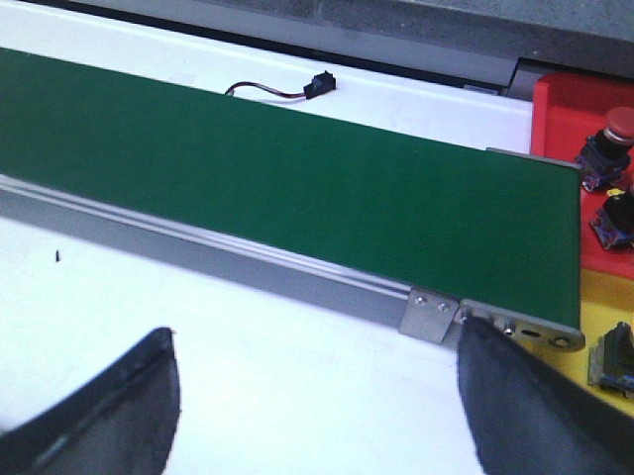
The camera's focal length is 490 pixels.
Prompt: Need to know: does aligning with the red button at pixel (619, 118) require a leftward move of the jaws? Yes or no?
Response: no

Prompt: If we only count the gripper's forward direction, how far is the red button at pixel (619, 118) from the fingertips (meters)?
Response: 0.330

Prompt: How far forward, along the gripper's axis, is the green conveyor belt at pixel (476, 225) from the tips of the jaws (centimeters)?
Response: 24.5

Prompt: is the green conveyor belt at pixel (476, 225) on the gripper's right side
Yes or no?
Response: yes

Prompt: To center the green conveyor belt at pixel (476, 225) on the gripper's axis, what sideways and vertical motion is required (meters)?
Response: right: 0.117, down: 0.056

